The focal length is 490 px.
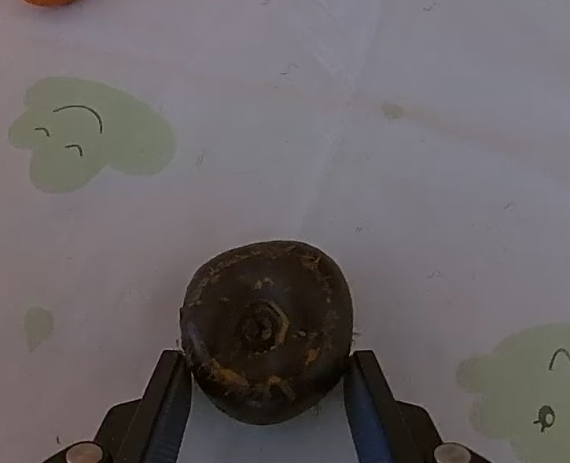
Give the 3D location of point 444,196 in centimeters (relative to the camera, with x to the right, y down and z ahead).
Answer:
(4.9, -1.1, 14.2)

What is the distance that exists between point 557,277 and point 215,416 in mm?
109

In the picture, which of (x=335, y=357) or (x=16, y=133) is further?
(x=16, y=133)

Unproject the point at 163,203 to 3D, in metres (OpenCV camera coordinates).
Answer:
(-0.037, -0.008, 0.144)

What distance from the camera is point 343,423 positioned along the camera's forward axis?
122 mm

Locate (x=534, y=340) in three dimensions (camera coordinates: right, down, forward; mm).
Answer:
(74, 32, 127)

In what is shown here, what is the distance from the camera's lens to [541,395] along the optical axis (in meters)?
0.122

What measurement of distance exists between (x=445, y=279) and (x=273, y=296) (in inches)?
2.15

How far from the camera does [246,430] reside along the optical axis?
12.2 cm

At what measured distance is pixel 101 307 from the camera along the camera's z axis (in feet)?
0.437

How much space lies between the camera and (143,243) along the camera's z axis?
0.140m

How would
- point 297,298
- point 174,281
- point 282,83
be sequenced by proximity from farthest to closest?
1. point 282,83
2. point 174,281
3. point 297,298

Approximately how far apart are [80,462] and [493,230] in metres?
0.126

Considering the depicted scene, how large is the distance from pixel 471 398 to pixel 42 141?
16.1 centimetres

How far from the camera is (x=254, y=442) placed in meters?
0.121

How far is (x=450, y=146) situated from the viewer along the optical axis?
14.8 centimetres

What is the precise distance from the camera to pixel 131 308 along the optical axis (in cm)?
13.3

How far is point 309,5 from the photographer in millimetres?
169

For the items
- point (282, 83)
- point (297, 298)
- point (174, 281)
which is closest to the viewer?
point (297, 298)

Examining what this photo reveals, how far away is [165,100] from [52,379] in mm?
97

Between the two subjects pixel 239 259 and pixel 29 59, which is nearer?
pixel 239 259

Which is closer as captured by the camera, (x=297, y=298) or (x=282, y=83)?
(x=297, y=298)
